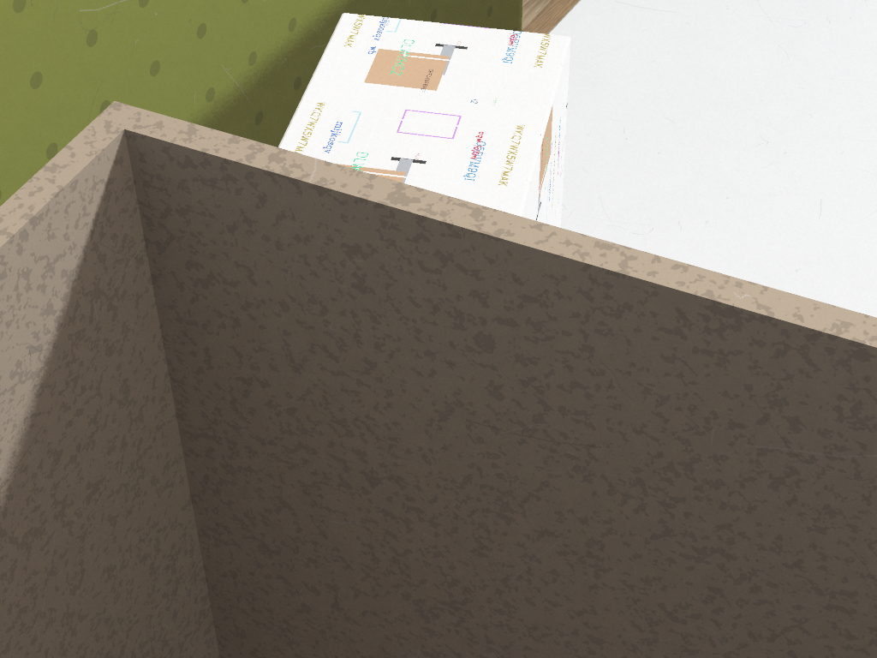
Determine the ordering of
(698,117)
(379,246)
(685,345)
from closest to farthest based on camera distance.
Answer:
1. (685,345)
2. (379,246)
3. (698,117)

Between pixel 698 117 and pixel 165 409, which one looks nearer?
pixel 165 409

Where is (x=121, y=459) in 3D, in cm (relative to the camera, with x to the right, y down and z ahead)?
(-7.6, 3.1, 37.7)

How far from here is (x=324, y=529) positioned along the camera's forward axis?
400 millimetres

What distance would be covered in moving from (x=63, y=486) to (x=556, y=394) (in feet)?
0.378

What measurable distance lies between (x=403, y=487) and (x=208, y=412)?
54 mm

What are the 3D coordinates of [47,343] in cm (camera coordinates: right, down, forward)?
(-8.3, 0.3, 33.3)

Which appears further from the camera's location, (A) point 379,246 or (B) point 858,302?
(B) point 858,302

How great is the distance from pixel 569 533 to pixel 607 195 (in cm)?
33.5

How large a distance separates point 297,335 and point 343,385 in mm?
16

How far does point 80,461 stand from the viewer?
1.180ft

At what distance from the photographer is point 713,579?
1.133 feet

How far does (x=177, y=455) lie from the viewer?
0.404 m

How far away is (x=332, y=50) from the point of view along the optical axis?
0.413 m

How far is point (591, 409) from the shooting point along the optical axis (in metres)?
0.328

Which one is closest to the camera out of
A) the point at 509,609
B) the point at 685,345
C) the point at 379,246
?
the point at 685,345

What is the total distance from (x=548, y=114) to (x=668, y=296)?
0.106m

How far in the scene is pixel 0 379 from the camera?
1.054 feet

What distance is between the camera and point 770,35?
2.505ft

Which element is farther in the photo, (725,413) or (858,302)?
(858,302)

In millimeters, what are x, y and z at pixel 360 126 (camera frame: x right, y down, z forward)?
(-19, -50, 388)

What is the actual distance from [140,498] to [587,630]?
11.5 centimetres

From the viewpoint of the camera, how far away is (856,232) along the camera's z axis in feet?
2.142
